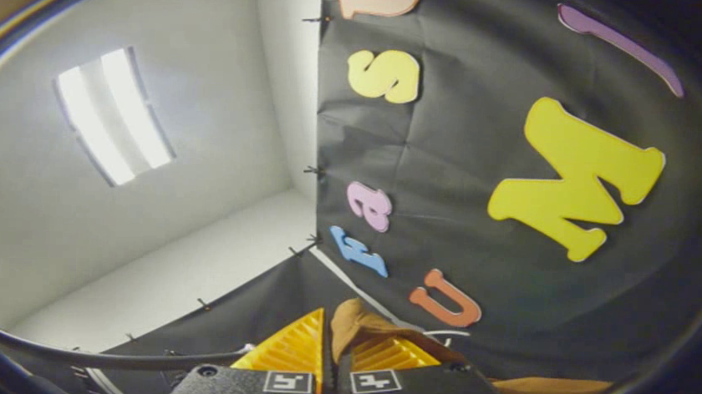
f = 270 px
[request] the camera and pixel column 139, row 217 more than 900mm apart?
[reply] yes
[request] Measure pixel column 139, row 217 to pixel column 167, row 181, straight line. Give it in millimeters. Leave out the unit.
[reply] 354
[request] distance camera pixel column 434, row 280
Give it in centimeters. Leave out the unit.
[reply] 86.2
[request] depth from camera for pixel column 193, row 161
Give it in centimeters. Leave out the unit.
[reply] 141.2
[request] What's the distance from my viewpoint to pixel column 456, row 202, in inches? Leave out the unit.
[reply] 24.2
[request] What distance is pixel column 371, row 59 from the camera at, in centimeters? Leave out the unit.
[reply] 55.2
